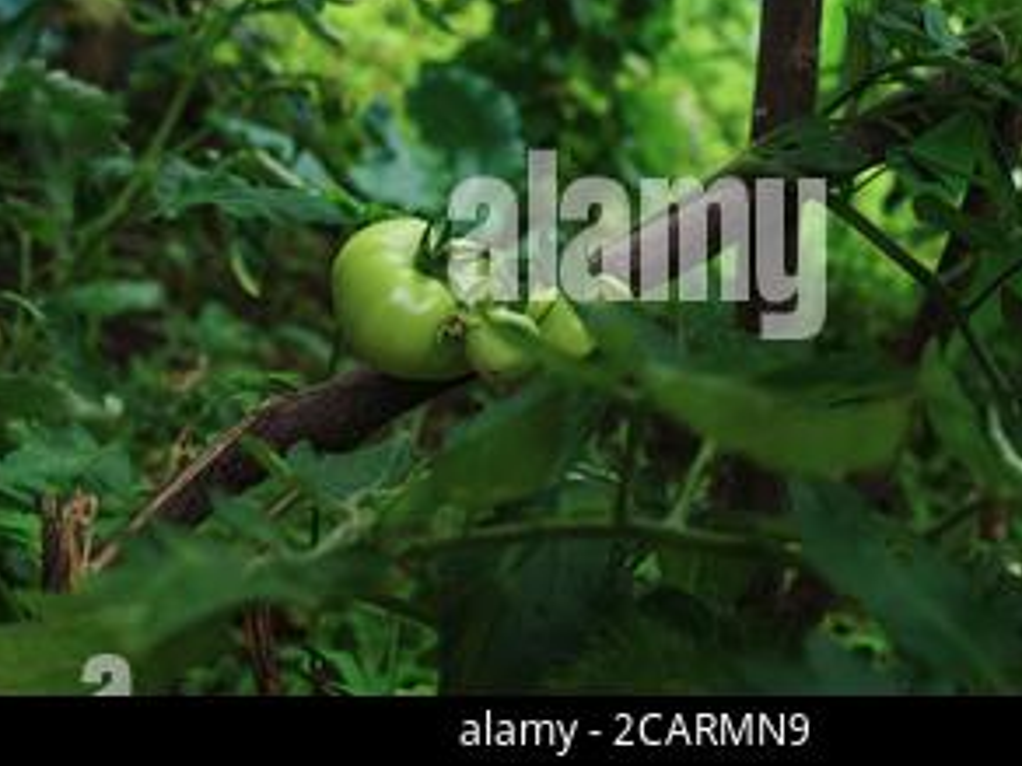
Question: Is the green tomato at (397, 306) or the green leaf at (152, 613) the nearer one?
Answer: green leaf

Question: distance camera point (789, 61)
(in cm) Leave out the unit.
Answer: 117.6

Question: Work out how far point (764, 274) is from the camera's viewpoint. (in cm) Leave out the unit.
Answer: 117.6

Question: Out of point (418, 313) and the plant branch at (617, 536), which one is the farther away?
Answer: point (418, 313)

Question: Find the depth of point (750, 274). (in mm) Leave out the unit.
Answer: 1178

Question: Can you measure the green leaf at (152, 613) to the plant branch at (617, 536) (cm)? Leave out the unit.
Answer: 15.9

